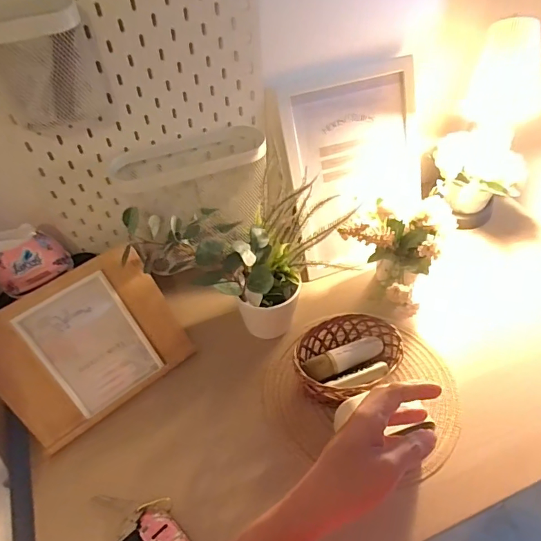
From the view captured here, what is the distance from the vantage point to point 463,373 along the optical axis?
70.3 centimetres

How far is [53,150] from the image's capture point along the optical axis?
60.7 centimetres

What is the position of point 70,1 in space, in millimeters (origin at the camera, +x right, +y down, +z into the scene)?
(-210, -282, 494)

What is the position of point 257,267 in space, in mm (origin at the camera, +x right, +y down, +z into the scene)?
(-18, -2, 624)

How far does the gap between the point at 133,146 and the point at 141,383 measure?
1.139 ft

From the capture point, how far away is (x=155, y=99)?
616mm

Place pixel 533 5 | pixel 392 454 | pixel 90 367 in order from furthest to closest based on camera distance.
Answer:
pixel 533 5, pixel 90 367, pixel 392 454

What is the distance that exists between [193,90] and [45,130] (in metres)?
0.20

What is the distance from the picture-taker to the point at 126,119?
61.8 centimetres

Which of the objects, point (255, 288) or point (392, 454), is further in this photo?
point (255, 288)

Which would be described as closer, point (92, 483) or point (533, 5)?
point (92, 483)

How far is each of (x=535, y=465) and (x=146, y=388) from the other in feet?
1.84

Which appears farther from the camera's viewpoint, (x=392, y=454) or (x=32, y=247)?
(x=32, y=247)

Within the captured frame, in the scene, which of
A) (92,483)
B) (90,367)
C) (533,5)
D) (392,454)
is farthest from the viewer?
(533,5)

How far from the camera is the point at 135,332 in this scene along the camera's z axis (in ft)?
2.15

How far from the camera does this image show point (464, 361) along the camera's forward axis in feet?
2.36

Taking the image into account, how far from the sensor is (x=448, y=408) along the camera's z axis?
611 mm

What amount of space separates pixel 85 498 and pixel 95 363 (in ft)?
0.59

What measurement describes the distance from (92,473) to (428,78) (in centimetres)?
79.5

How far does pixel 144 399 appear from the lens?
64.6 cm

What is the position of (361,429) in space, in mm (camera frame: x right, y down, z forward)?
(66, 116, 306)

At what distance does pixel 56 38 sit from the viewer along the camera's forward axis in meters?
0.48

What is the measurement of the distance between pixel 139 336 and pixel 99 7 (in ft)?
1.37
